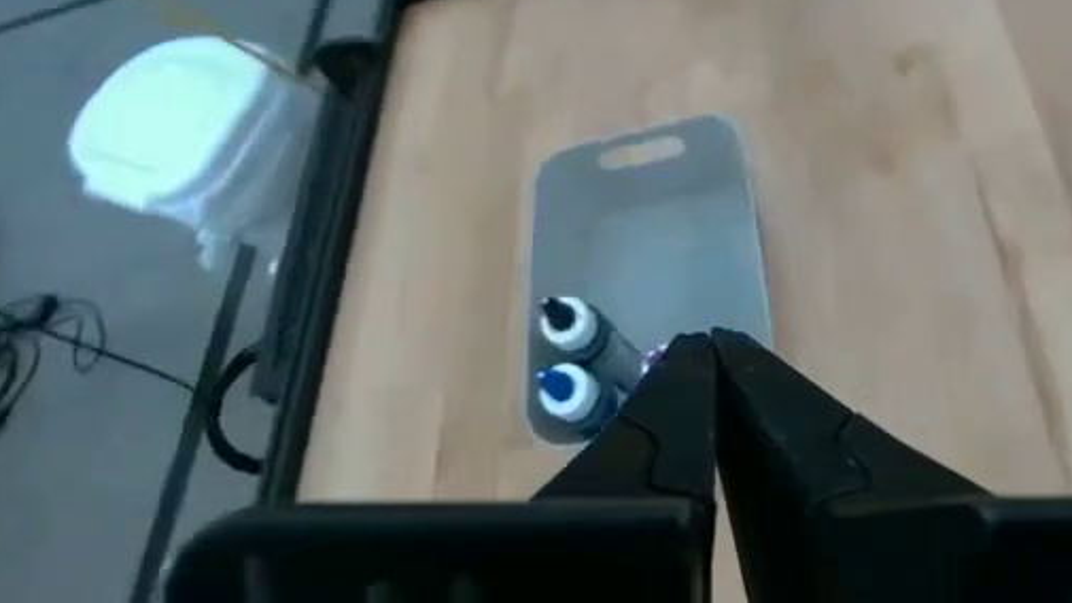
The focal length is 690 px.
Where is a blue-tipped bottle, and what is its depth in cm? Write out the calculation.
Pixel: (576, 398)
Edges: (559, 419), (588, 374)
Apparent span = √((588 − 559)² + (419 − 374)²) = 54 px
Actual span ≈ 2.7 cm
Distance from the camera = focal length × actual span / apparent span = 690 × 2.7 / 54 = 34.5 cm
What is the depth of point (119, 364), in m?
1.873
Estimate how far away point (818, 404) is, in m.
0.078
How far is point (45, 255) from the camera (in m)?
2.215
